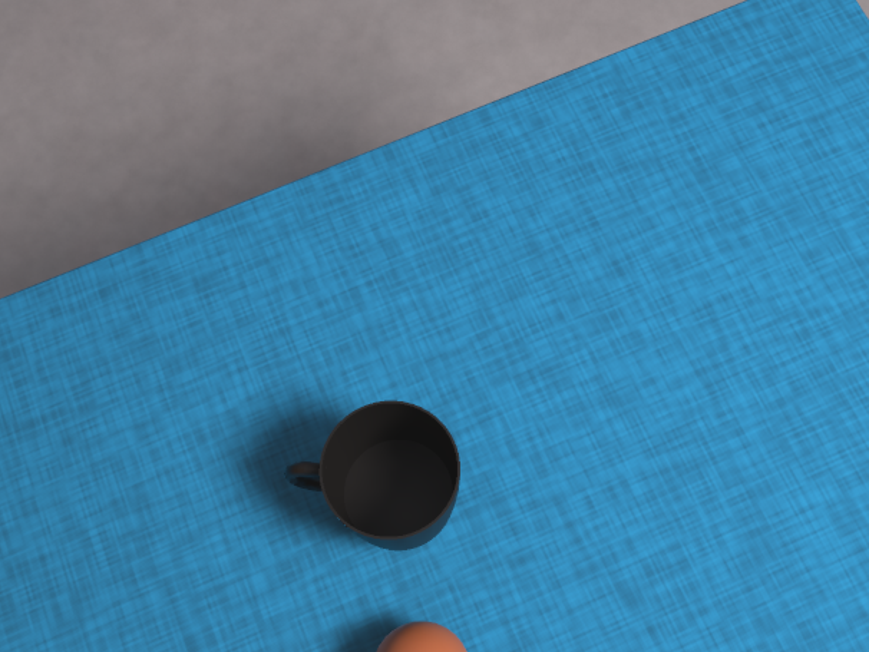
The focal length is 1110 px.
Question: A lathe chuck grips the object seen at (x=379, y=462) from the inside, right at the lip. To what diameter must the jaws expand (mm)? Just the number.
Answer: 90

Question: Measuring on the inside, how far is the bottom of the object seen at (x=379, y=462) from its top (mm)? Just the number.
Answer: 85

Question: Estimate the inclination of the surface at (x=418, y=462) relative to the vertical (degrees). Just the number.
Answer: 90

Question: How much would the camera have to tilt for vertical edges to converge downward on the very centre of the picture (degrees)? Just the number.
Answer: 19

